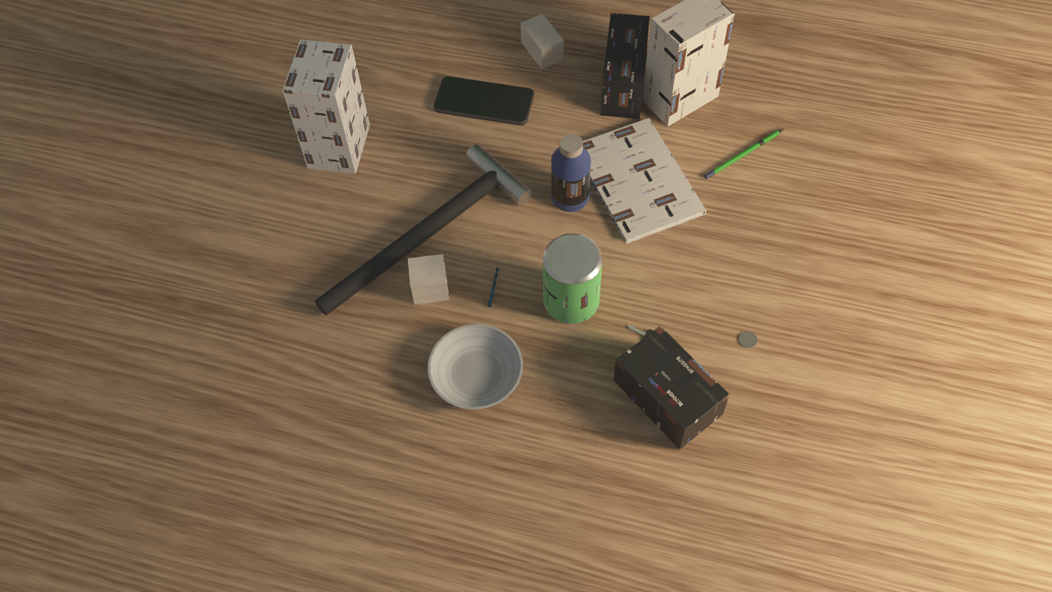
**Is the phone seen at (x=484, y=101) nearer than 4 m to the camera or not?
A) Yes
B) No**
A

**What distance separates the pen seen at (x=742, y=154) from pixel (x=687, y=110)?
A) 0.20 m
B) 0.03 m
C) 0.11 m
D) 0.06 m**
C

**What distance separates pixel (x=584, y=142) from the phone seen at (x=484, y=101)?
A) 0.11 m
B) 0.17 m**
B

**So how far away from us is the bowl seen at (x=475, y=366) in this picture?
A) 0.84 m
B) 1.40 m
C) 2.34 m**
B

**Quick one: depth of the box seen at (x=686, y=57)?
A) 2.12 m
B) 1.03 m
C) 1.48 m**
C

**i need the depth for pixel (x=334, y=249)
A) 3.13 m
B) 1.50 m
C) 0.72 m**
B

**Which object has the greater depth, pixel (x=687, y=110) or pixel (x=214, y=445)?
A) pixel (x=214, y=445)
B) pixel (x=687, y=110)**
B

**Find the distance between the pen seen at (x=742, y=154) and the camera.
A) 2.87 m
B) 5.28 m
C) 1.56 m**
C

